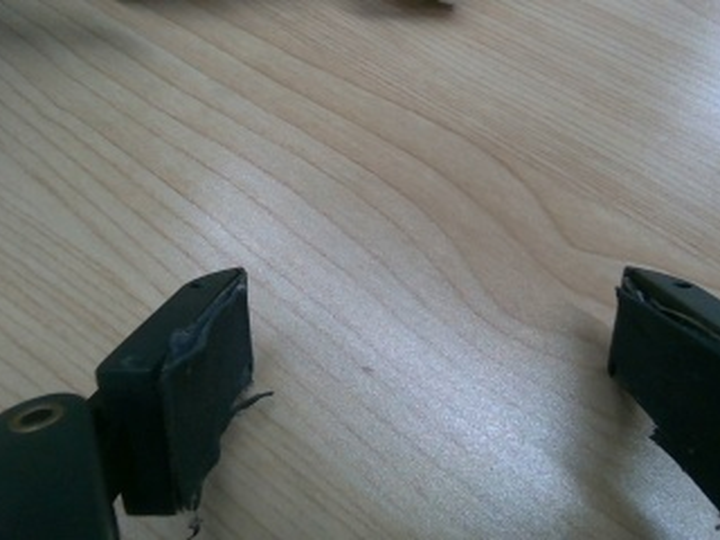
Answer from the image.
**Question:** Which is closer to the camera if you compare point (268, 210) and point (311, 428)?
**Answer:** point (311, 428)

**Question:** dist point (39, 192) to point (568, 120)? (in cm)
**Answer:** 14 cm

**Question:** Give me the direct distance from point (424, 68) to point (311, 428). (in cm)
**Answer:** 11 cm

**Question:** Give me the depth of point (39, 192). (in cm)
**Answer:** 13 cm

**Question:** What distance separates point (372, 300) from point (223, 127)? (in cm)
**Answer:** 7 cm

